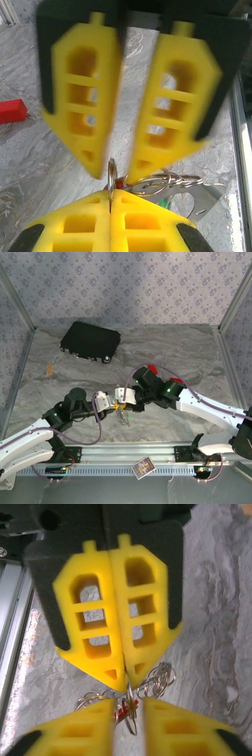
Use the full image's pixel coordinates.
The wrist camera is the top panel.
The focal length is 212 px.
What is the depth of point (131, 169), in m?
0.09
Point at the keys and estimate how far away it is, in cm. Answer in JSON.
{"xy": [119, 183], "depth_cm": 9.9}
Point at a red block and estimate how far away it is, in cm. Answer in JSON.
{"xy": [7, 111], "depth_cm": 37.1}
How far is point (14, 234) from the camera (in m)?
0.26
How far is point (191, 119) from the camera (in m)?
0.07
